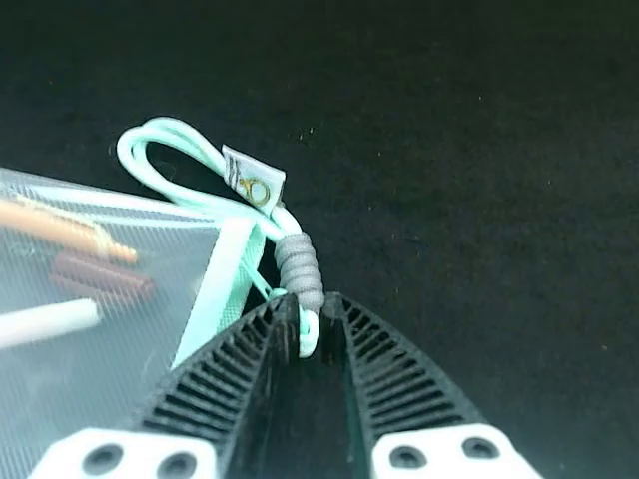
Question: Which is farther away in this picture, the surface at (339, 73) or the grey coiled sleeve at (299, 263)?
Answer: the surface at (339, 73)

Question: Tell me the distance from the viewpoint to the surface at (142, 132).
Answer: 8.4 inches

Question: Is the surface at (423, 272) more than 5.4 inches from where the picture was taken? Answer yes or no.
Answer: yes

Question: How much distance lies between the grey coiled sleeve at (299, 263) and the surface at (142, 132), point to point?
Answer: 4.3 inches

Question: Depth estimate for the surface at (466, 419), please.
Answer: 3.4 inches

Question: What's the distance to the surface at (62, 137) from the camera position?
Answer: 8.9 inches

